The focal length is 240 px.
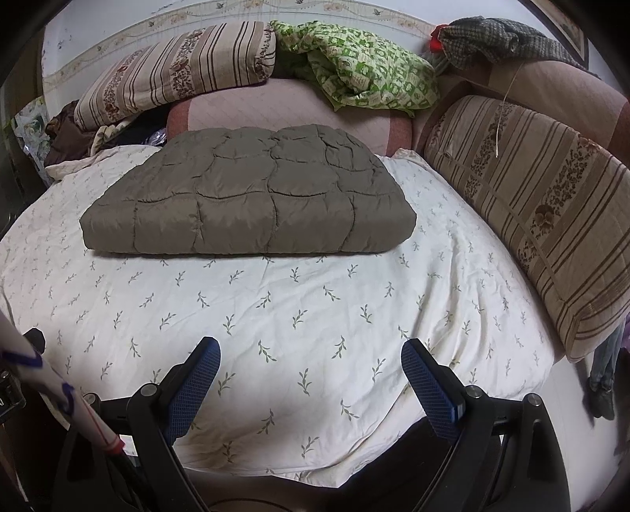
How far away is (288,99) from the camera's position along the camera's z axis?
0.581 m

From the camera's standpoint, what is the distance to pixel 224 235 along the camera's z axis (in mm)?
285

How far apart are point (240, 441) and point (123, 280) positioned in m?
0.271

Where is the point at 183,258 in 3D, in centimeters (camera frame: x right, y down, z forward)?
(-18.6, -2.0, 31.8)

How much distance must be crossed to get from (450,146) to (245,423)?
794mm

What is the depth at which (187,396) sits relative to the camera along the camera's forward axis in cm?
7.5

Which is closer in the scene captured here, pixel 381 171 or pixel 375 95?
pixel 381 171

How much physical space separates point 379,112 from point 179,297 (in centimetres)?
72.9

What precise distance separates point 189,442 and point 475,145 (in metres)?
0.810

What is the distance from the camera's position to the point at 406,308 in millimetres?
286

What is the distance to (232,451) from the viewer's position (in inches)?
6.87

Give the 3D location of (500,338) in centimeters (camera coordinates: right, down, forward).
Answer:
(26.5, 9.4, 25.4)

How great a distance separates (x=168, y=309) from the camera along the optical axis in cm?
25.5

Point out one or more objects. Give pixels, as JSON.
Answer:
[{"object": "striped cushion", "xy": [530, 221]}]

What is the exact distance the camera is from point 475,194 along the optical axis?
501 millimetres

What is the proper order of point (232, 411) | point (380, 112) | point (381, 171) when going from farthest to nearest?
point (380, 112)
point (381, 171)
point (232, 411)

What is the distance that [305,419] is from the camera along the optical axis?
201mm

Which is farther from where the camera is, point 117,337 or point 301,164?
point 301,164
